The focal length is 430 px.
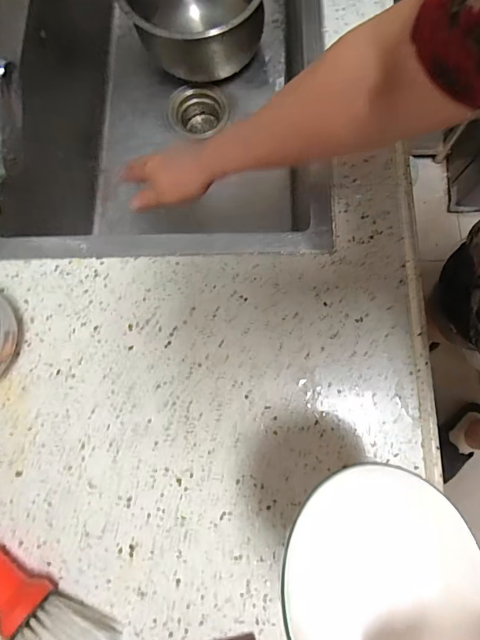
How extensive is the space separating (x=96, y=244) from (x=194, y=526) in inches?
11.59

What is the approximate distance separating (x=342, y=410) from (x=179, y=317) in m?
0.189

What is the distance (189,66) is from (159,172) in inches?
11.77

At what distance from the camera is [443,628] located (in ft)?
0.808

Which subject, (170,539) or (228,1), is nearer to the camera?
(170,539)

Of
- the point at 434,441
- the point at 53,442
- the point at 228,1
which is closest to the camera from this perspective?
the point at 434,441

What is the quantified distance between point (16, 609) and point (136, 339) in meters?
0.235

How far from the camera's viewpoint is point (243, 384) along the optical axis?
1.443ft

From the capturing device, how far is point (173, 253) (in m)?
0.463

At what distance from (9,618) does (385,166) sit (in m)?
0.541

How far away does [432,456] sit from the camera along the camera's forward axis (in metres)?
0.409

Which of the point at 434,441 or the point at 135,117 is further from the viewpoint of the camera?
the point at 135,117

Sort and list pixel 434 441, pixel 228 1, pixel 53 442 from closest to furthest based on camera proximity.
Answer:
pixel 434 441, pixel 53 442, pixel 228 1

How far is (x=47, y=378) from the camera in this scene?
18.23 inches

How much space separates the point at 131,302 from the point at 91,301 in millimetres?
41

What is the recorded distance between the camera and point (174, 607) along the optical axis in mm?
426

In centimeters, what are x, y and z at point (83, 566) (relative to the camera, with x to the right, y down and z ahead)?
(-13.7, 21.7, 43.9)

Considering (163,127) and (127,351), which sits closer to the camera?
(127,351)

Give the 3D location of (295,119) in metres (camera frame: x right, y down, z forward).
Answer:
(0.045, -0.162, 0.323)

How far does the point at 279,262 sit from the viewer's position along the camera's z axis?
1.482 ft

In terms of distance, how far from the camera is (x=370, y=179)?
0.454m

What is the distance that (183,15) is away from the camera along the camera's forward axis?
2.277ft

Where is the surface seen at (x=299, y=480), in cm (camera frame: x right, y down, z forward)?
(5.9, 14.6, 41.8)
